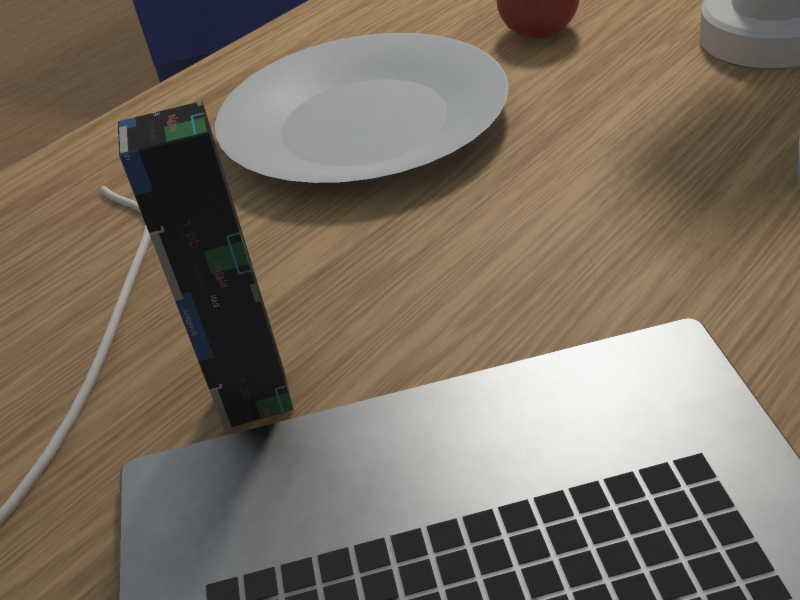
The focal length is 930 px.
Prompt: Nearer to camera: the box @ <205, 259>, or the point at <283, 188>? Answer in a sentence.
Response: Between the point at <283, 188> and the box @ <205, 259>, the nearer to the camera turns out to be the box @ <205, 259>.

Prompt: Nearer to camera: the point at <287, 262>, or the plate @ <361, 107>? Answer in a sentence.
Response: Between the plate @ <361, 107> and the point at <287, 262>, the nearer to the camera turns out to be the point at <287, 262>.

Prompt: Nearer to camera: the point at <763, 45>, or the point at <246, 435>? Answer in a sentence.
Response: Between the point at <246, 435> and the point at <763, 45>, the nearer to the camera turns out to be the point at <246, 435>.

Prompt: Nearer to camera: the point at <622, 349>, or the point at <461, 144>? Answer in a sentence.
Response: Between the point at <461, 144> and the point at <622, 349>, the nearer to the camera turns out to be the point at <622, 349>.

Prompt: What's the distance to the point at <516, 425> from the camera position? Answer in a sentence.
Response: The point at <516, 425> has a depth from the camera of 20 in.

